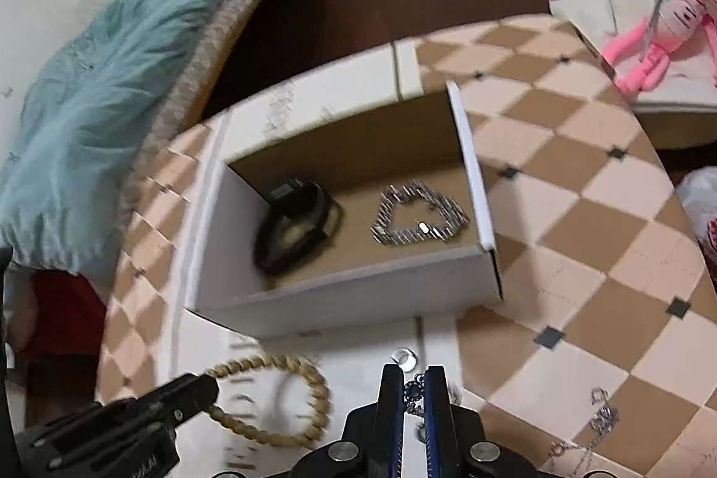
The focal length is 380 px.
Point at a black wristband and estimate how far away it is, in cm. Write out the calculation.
Pixel: (300, 199)
Edges: (282, 272), (307, 180)
Size in the image = sqrt((307 - 282)^2 + (272 - 180)^2) = 95 px
True size ≈ 7.1 cm
Depth = focal length * true size / size in the image = 380 * 7.1 / 95 = 28.4 cm
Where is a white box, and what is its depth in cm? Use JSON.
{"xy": [358, 282], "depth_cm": 18.0}
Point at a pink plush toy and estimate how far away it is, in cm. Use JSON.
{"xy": [669, 29], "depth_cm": 49.4}
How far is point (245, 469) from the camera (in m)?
0.224
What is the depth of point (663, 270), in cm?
19.6
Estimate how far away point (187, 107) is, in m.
0.583
